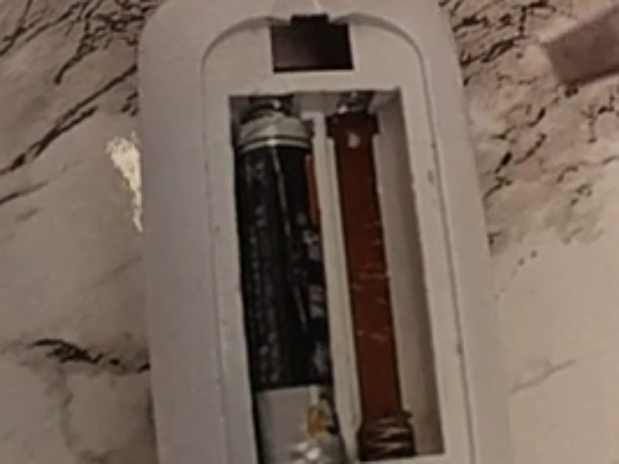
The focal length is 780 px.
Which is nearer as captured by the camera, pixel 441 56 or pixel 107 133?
pixel 441 56

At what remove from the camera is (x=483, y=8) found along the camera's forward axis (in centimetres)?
13.7

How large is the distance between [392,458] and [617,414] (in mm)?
50

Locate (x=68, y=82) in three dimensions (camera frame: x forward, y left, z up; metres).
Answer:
(0.129, 0.041, 0.026)

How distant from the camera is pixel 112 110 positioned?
12.7cm

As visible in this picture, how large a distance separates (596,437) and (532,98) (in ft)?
0.192

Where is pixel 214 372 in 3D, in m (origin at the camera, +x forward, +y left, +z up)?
(0.088, 0.011, -0.016)

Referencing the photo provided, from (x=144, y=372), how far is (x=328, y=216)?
40mm

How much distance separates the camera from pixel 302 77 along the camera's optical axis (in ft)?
0.322

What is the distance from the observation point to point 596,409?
4.55 inches

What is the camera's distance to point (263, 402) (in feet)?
0.284

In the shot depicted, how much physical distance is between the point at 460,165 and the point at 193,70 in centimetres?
3.6

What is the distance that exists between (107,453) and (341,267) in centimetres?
4.8

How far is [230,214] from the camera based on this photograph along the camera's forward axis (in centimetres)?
9.3

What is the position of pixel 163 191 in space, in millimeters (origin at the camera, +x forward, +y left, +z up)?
(96, 18, 5)

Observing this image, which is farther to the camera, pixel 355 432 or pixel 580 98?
pixel 580 98

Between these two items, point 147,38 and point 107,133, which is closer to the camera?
point 147,38

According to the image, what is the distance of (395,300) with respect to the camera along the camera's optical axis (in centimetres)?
9.2

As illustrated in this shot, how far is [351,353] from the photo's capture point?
9.0 centimetres

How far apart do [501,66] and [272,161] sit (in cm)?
5.8

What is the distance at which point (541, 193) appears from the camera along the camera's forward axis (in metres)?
0.126
